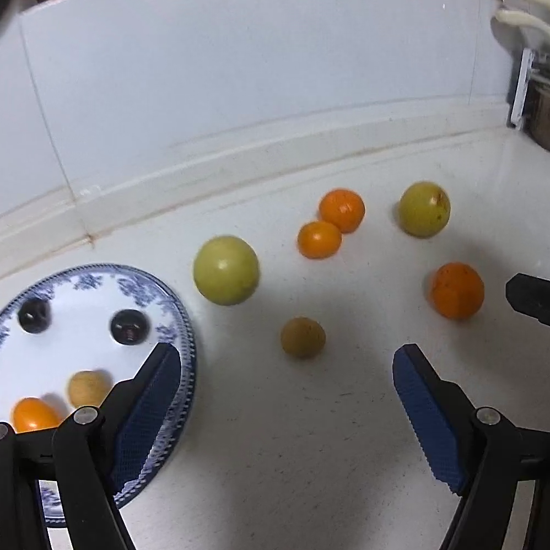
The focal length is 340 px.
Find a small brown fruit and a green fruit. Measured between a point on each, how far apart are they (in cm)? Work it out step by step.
Small brown fruit: at (303, 337), depth ≈ 20.1 cm
Green fruit: at (226, 269), depth ≈ 22.5 cm
Offset across the image ≈ 6.5 cm
Depth offset = 22.5 − 20.1 = 2.4 cm
Total distance = √(offset across the image² + depth offset²) = √(6.5² + 2.4²) = 6.9 cm
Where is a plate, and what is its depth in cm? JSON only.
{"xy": [175, 304], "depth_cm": 23.1}
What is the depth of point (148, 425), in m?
0.08
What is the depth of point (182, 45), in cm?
25.9
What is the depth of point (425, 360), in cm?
9.6
